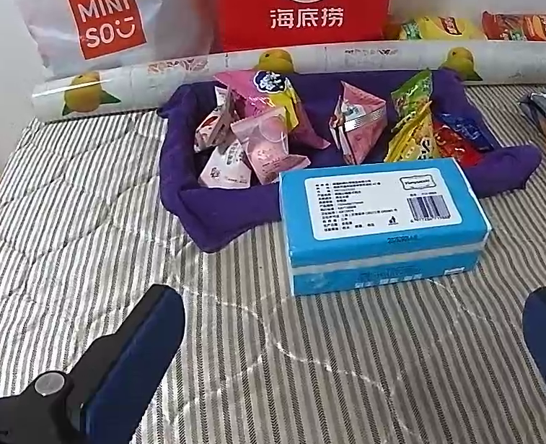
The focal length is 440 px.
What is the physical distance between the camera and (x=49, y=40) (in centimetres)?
50.0

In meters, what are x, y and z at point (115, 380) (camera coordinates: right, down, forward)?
(-0.033, 0.033, 0.083)

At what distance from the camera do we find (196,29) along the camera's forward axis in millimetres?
544

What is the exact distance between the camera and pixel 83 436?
0.231 ft

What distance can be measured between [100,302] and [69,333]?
0.128 feet

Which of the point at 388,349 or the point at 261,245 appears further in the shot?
the point at 261,245

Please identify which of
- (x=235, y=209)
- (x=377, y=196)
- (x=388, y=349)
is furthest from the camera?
(x=235, y=209)

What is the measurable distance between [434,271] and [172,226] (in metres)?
0.239

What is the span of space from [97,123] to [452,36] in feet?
1.732

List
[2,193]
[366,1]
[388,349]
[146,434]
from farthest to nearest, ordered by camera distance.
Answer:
[366,1]
[2,193]
[388,349]
[146,434]

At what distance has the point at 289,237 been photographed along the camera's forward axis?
1.055 ft

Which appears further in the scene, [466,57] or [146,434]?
[466,57]

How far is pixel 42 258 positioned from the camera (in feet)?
1.289

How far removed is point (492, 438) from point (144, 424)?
238 millimetres

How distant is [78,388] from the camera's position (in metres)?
0.078

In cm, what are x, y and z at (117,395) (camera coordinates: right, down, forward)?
(-3.3, 3.6, 8.3)

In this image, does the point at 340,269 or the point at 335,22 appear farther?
the point at 335,22

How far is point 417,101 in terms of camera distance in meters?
0.452

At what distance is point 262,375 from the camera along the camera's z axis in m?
0.307

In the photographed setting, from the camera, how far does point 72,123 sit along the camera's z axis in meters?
0.549

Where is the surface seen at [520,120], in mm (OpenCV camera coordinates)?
(324, -129, 508)

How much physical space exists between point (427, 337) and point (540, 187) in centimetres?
23.7

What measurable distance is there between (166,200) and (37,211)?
0.173m
